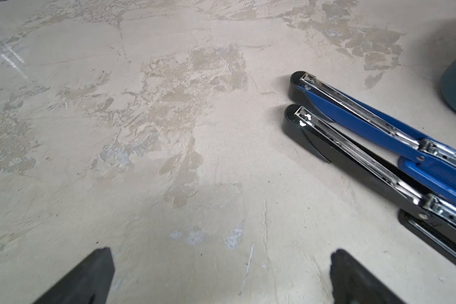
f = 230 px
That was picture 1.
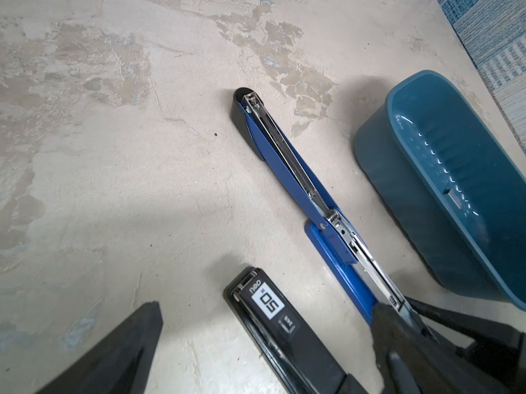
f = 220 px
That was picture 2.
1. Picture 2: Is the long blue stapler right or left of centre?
right
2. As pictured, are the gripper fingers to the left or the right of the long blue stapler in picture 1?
left
